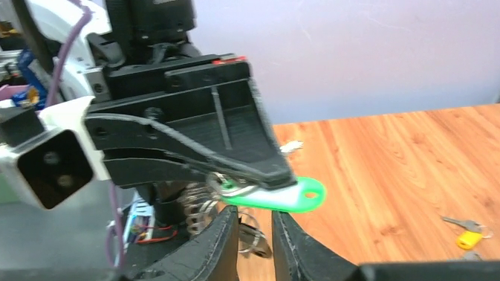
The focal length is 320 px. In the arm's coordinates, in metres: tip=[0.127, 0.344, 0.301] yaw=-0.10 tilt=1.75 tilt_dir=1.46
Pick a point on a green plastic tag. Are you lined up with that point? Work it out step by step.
Green plastic tag: at (298, 198)
Where the gripper would land if lowered vertically: (246, 215)
Offset right in the picture ≈ 0.023 m
Offset up in the picture ≈ -0.006 m (measured in the arm's xy plane; from this camera angle, the point appears above the landing spot)
Picture right, in the arm's axes = (cos(yaw), sin(yaw)) = (cos(-0.10), sin(-0.10)) = (0.995, -0.100)
Picture up, in the arm's axes = (-sin(yaw), cos(yaw)) = (0.100, 0.995)
Move = offset right × picture right + offset up × picture up = 0.023 × (0.995, -0.100) + (-0.006) × (0.100, 0.995) = (0.022, -0.008) m
New position = tip + move = (0.127, 0.344) + (0.022, -0.008) = (0.149, 0.336) m
Length of the move = √(0.022² + (-0.008)²) = 0.023 m
Lined up (within 0.02 m)? 0.023 ≥ 0.02, so no
